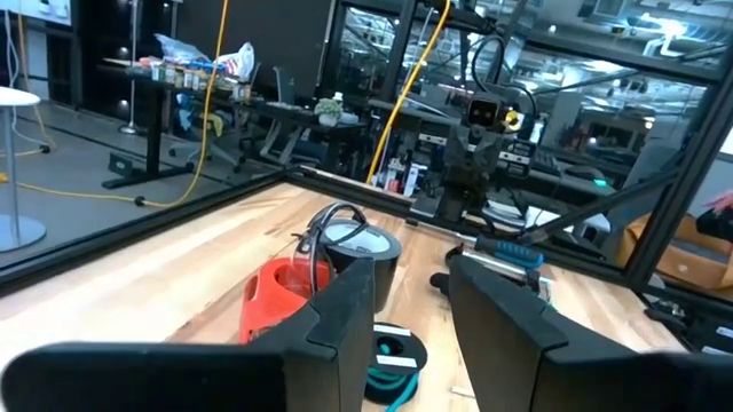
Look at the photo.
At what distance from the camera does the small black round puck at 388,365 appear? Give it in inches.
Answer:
12.1 inches
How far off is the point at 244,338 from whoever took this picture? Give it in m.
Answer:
0.284 meters
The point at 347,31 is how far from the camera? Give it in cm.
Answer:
351.5 centimeters
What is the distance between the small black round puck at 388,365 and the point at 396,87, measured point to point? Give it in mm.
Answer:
1067 millimeters
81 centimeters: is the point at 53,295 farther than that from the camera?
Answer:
Nope
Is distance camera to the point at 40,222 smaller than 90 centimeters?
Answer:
Nope
